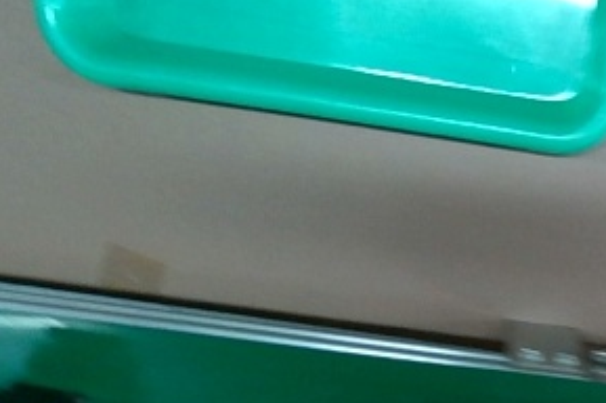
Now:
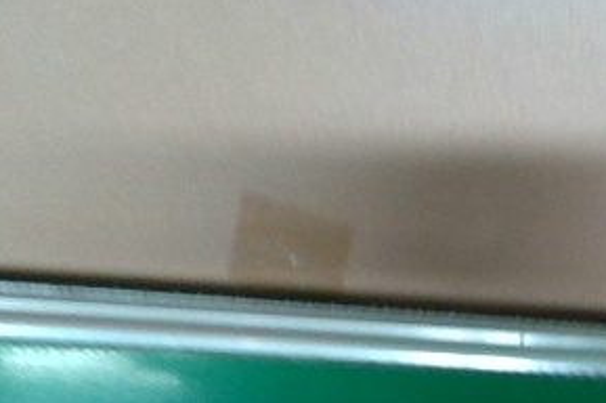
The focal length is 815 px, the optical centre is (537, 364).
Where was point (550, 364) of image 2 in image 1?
[218, 333]
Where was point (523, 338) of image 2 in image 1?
[212, 322]
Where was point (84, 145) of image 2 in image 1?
[21, 211]
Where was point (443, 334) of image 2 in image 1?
[177, 318]
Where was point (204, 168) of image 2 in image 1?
[85, 228]
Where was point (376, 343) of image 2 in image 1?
[145, 319]
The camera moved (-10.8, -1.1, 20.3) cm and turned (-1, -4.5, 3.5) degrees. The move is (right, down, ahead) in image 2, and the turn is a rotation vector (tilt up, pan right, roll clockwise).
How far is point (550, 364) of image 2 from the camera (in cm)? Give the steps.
Same point in image 1: (218, 333)
Lens distortion: small
Without the rotation = (218, 333) rotated by (1, 4.5, -3.5) degrees = (288, 337)
Shift in x = 288 − 550 = -262 px
Pixels from centre = 288 − 537 = -249 px
Depth = (focal length × move right − pixels from centre × move ahead) ÷ shift = (815 × (-10.8) − (-249) × 20.3) ÷ (-262) = (-8802 − (-5054.7)) ÷ (-262) = -3747.3 ÷ (-262) = 14.3 cm
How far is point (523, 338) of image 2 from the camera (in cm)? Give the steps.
Same point in image 1: (212, 322)
Lens distortion: small
Without the rotation = (212, 322) rotated by (1, 4.5, -3.5) degrees = (282, 327)
Shift in x = 282 − 523 = -241 px
Pixels from centre = 282 − 537 = -255 px
Depth = (focal length × move right − pixels from centre × move ahead) ÷ shift = (815 × (-10.8) − (-255) × 20.3) ÷ (-241) = (-8802 − (-5176.5)) ÷ (-241) = -3625.5 ÷ (-241) = 15.0 cm
